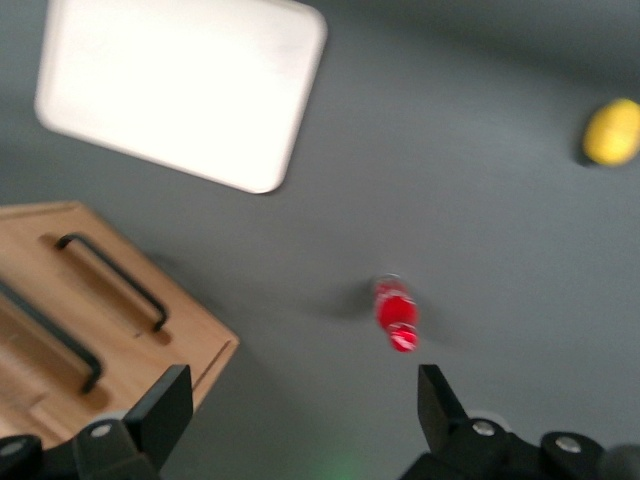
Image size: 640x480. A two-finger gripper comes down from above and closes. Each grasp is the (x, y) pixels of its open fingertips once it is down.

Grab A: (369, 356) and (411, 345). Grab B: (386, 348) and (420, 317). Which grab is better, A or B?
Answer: B

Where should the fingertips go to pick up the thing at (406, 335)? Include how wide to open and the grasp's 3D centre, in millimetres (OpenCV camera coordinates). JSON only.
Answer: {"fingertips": [[377, 332], [419, 317]], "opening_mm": 52, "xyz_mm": [89, 102, 462]}

